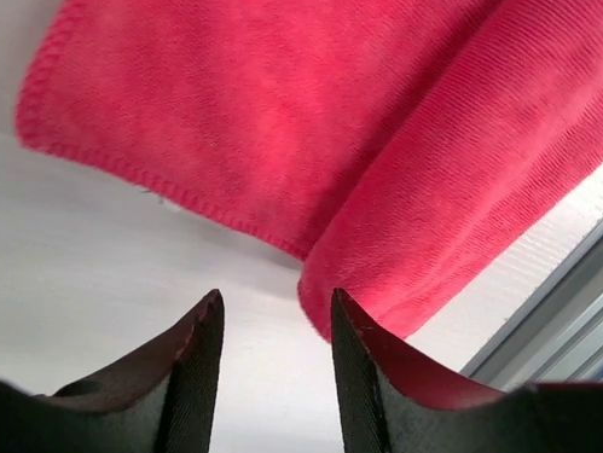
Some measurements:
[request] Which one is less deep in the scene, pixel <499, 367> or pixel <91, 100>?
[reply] pixel <91, 100>
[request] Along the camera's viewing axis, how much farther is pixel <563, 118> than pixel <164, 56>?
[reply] approximately 22 millimeters
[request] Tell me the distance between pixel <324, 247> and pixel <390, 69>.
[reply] approximately 65 millimeters
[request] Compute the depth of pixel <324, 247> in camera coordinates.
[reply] approximately 173 millimeters
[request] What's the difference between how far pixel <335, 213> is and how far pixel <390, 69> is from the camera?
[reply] approximately 24 millimeters
